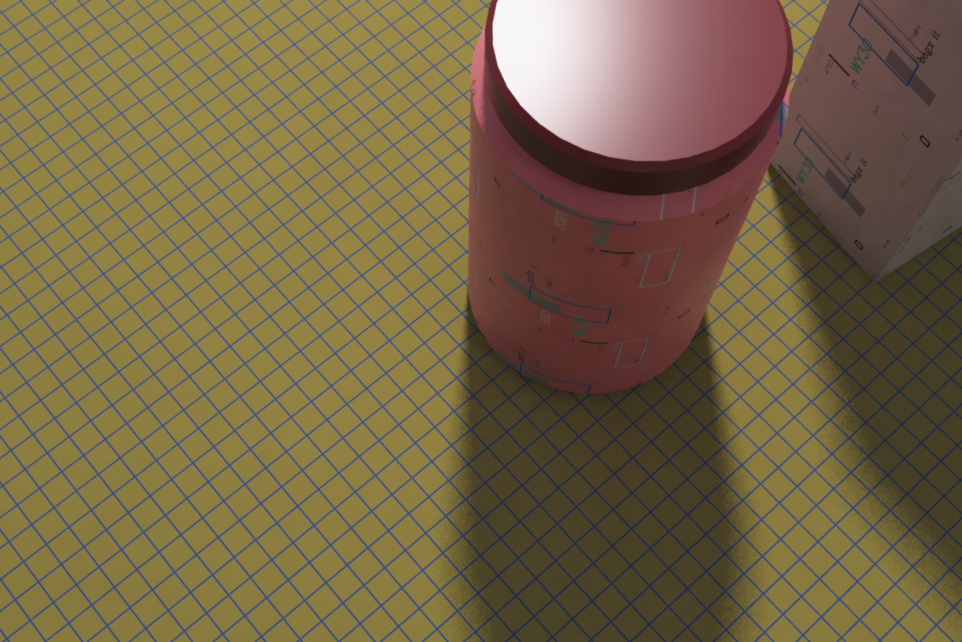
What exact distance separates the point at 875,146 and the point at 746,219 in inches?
2.58

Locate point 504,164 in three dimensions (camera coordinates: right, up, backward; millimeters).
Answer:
(6, 40, -319)

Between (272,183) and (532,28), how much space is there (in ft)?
0.585

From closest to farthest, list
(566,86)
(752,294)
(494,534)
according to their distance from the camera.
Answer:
1. (566,86)
2. (494,534)
3. (752,294)

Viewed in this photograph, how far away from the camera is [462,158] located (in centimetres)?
47.0

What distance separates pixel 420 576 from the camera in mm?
405

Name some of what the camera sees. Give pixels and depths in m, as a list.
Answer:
- jar (615,175): 0.301 m

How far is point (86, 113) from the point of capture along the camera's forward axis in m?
0.475

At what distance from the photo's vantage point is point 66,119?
1.555ft

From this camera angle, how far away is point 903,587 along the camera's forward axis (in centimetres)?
40.6

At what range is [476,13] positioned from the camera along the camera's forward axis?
0.497 metres

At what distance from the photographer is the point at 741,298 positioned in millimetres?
448

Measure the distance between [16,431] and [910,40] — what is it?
0.315 m

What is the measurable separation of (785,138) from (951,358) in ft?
0.322

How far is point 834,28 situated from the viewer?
393 millimetres

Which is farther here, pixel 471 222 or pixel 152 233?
pixel 152 233

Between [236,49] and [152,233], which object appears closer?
[152,233]

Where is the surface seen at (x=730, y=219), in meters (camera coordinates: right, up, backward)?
(0.067, 0.027, -0.334)
